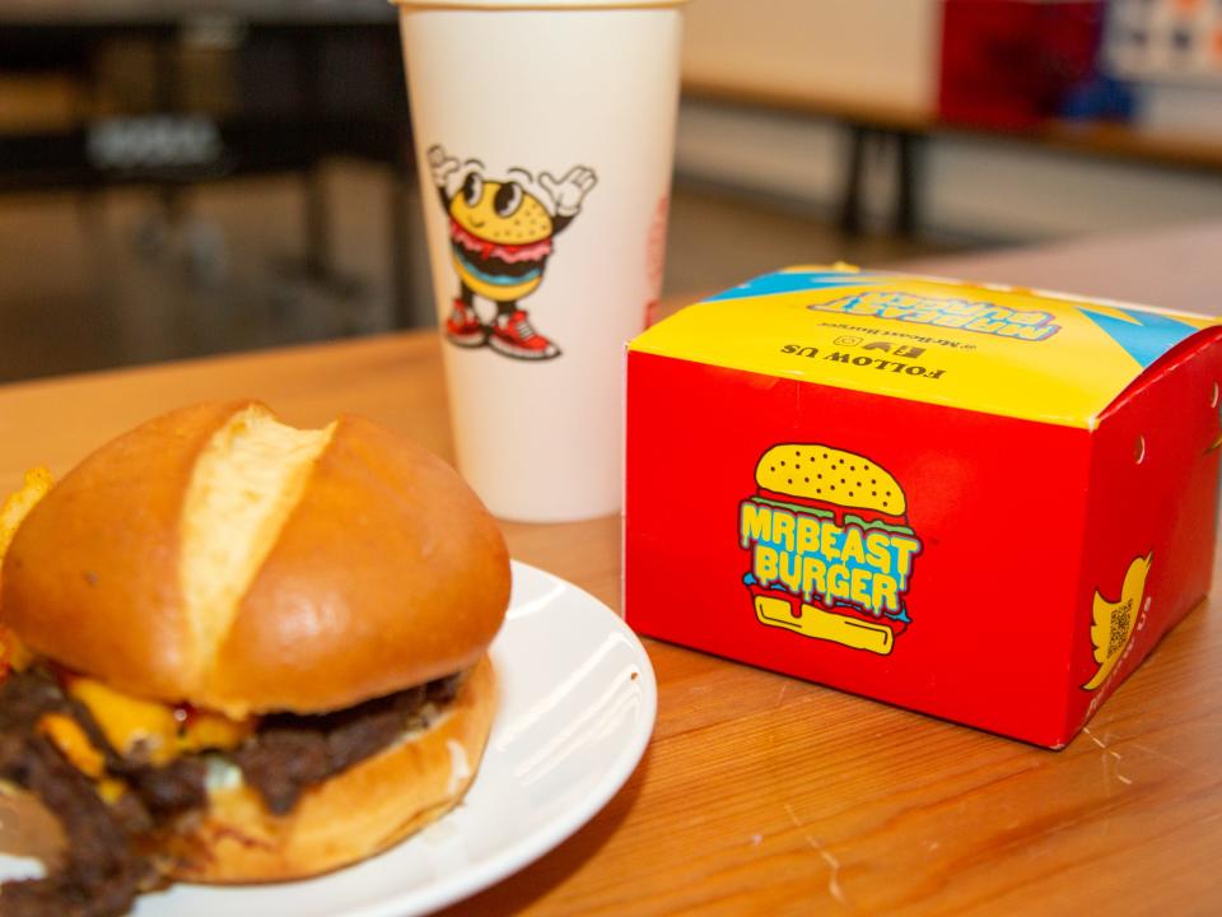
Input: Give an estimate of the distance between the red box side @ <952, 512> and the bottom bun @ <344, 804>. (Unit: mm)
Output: 160 millimeters.
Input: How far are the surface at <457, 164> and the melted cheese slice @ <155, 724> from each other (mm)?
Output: 221 millimeters.
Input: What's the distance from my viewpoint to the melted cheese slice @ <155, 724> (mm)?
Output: 437 millimeters.
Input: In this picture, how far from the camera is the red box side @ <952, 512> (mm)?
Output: 493 millimeters.
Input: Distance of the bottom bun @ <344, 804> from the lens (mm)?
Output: 443 millimeters.
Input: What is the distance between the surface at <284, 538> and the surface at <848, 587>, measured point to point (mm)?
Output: 148 millimeters.
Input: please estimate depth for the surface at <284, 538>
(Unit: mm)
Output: 448 millimeters.
